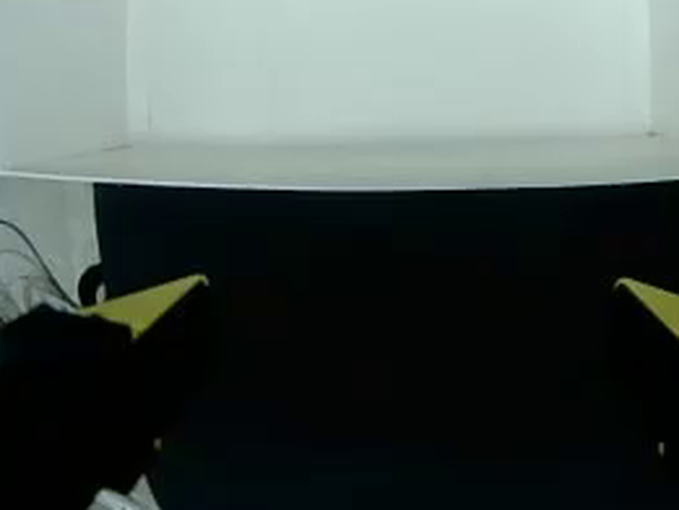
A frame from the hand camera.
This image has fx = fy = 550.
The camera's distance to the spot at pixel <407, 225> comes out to 36 cm.
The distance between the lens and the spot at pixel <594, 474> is 41 cm.
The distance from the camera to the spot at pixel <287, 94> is 34 cm.
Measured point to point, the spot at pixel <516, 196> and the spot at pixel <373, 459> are 24 cm apart.
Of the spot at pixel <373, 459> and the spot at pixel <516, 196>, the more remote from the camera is the spot at pixel <373, 459>.
